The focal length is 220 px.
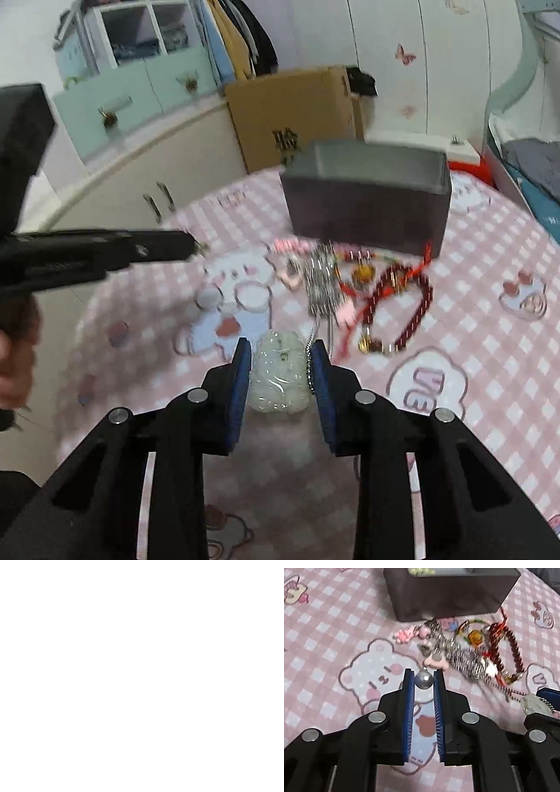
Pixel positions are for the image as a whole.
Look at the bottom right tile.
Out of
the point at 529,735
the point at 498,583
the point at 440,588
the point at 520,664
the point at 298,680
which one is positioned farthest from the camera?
the point at 520,664

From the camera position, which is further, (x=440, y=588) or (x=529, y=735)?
(x=440, y=588)

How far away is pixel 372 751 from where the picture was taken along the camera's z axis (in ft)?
0.235

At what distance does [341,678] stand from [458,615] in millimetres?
152

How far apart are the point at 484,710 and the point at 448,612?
0.379 feet

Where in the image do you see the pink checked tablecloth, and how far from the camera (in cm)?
(292, 651), 18.1 cm

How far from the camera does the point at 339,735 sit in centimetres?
7.8

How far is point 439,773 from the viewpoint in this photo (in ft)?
0.564

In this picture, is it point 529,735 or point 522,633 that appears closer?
point 529,735

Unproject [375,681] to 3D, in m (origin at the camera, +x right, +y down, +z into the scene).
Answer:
(-0.042, 0.002, 0.194)

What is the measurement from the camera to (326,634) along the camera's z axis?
0.652 ft

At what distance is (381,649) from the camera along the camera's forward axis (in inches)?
8.22

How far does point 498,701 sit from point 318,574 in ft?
0.840

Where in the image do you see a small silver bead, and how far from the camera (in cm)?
(423,680), 12.4 cm

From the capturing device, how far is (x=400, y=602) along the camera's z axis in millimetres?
206

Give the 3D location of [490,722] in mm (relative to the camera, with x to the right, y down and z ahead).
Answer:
(26, 17, 80)

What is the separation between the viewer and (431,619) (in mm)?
238

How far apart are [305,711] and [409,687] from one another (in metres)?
0.112

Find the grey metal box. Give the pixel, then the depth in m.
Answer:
[447,578], 0.183 m

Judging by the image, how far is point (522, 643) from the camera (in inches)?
10.12
